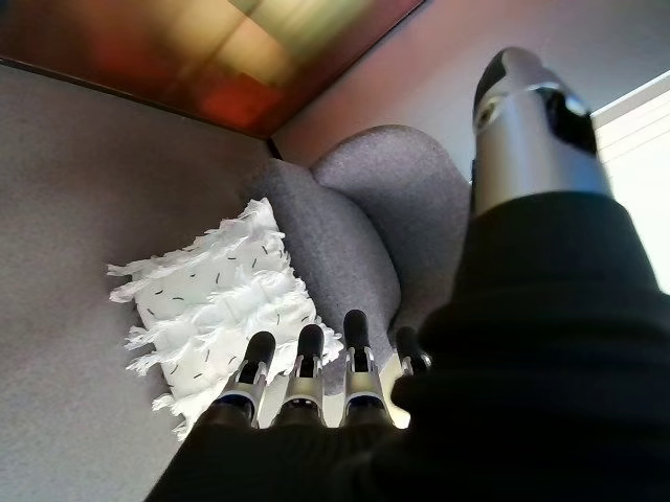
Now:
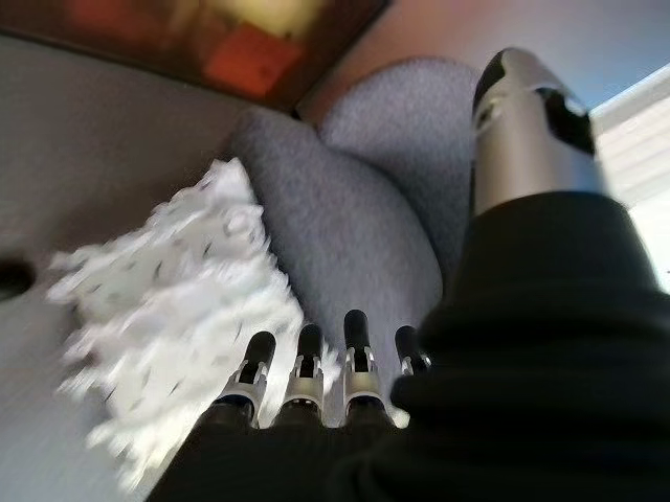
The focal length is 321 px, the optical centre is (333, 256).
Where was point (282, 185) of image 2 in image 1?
[298, 217]
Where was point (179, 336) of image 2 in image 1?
[236, 324]
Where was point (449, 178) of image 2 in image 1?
[403, 208]
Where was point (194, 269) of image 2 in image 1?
[246, 276]
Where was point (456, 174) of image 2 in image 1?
[409, 206]
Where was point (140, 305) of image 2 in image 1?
[204, 304]
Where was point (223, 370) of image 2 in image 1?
hidden
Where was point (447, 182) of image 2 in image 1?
[402, 211]
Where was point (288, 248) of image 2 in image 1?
[303, 263]
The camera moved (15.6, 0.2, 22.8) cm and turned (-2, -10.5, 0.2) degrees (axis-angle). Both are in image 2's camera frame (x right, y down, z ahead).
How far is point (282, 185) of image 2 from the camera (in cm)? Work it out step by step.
Match in image 1: (298, 217)
Lens distortion: small
Without the rotation = (298, 217) rotated by (2, 10.5, -0.2) degrees = (357, 206)
Disparity in x = 357 - 282 = 75 px
Pixels from centre = 357 - 333 = 24 px
Depth = (focal length * move right - pixels from centre * move ahead) / disparity = (321 * 15.6 - 24 * 22.8) / 75 = (5007.6 - 547.2) / 75 = 4460.4 / 75 = 59.5 cm
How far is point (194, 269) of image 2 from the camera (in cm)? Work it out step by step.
Match in image 1: (246, 276)
Lens distortion: small
Without the rotation = (246, 276) rotated by (2, 10.5, -0.2) degrees = (307, 264)
Disparity in x = 307 - 194 = 113 px
Pixels from centre = 307 - 333 = -26 px
Depth = (focal length * move right - pixels from centre * move ahead) / disparity = (321 * 15.6 - (-26) * 22.8) / 113 = (5007.6 - (-592.8)) / 113 = 5600.4 / 113 = 49.6 cm
